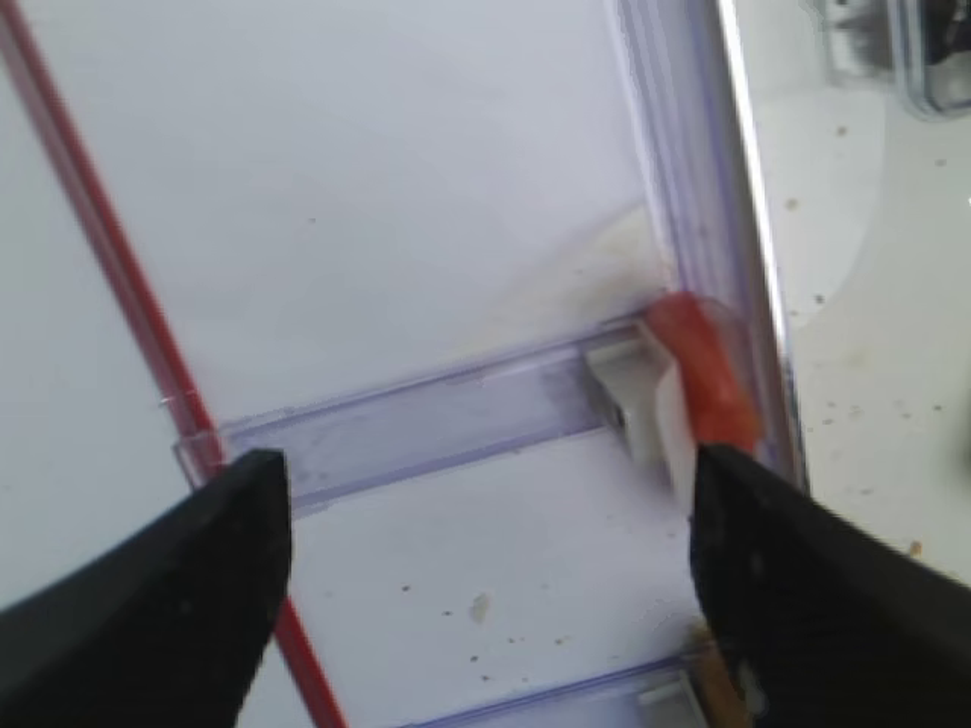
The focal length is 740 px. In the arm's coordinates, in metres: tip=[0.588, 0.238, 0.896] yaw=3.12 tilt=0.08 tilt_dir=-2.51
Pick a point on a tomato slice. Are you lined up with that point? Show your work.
Tomato slice: at (722, 416)
Spot straight below the gripper: (461, 297)
Gap right in the image ≈ 0.064 m
Gap up in the image ≈ -0.016 m
Image right, in the arm's axes = (cos(yaw), sin(yaw)) = (cos(3.12), sin(3.12)) = (-1.000, 0.022)
Image up, in the arm's axes = (-sin(yaw), cos(yaw)) = (-0.022, -1.000)
Move = gap right × image right + gap up × image up = 0.064 × (-1.000, 0.022) + (-0.016) × (-0.022, -1.000) = (-0.064, 0.017) m
New position = tip + move = (0.588, 0.238) + (-0.064, 0.017) = (0.524, 0.255) m
Distance to move = √((-0.064)² + 0.017²) = 0.066 m
Lined up (within 0.02 m)? 0.066 ≥ 0.02, so no
